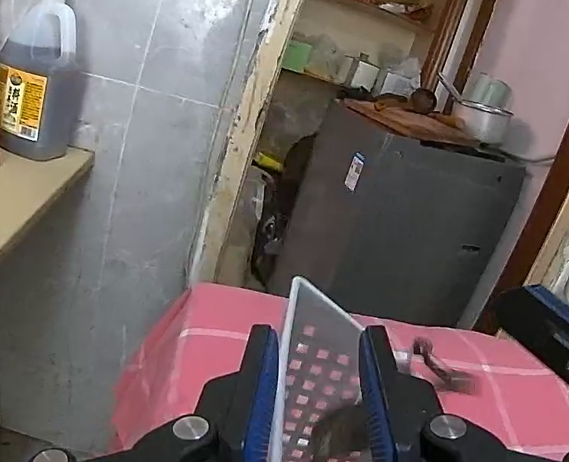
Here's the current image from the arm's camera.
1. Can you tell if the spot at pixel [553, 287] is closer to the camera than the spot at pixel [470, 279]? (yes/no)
Yes
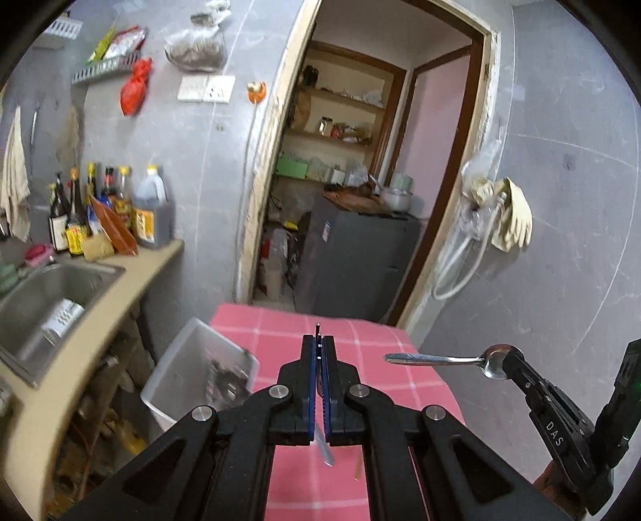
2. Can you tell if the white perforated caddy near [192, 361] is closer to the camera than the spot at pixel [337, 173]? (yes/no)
Yes
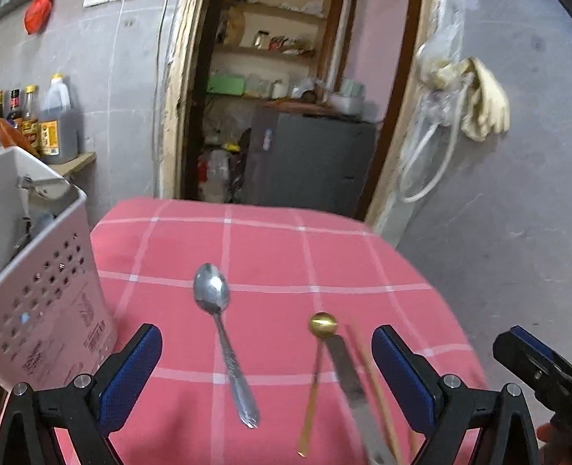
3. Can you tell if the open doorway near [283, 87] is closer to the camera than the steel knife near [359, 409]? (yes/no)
No
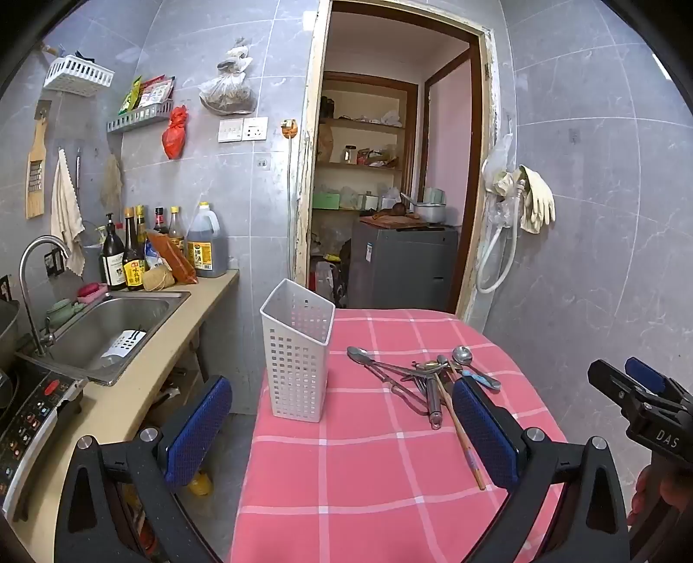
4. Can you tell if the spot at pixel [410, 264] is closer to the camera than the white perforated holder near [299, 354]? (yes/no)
No
